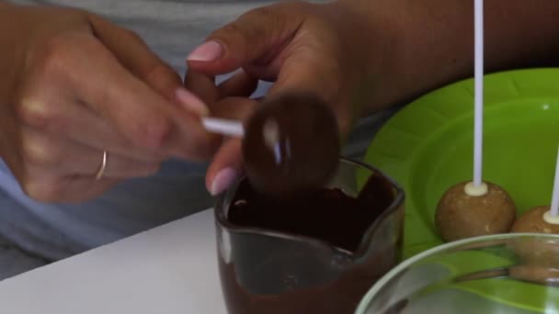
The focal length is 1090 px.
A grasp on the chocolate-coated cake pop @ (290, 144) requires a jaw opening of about 0.04 metres.
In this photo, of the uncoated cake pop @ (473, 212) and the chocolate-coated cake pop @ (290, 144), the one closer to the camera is the chocolate-coated cake pop.
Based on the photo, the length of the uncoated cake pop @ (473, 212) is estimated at 0.04 metres.
